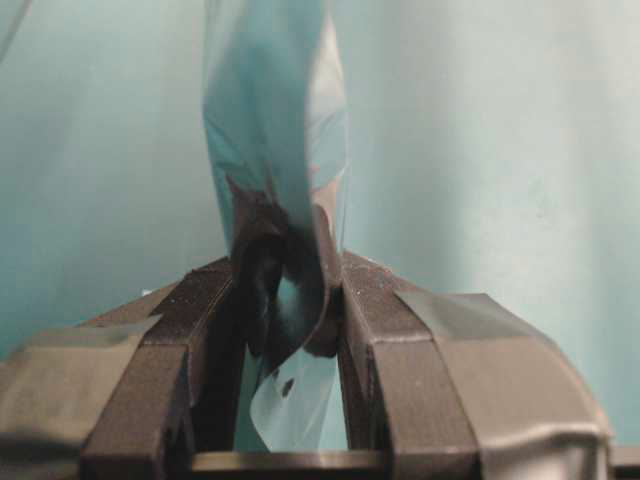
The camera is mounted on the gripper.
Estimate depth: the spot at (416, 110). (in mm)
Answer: 219 mm.
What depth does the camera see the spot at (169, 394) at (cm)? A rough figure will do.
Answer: 8 cm or so.
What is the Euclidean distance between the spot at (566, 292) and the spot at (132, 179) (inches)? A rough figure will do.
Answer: approx 5 in
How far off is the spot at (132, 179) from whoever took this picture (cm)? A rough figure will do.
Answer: Roughly 19 cm from the viewpoint.
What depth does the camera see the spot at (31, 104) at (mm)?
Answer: The camera is 206 mm from the spot at (31, 104).
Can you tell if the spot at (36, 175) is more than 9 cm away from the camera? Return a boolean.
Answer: True
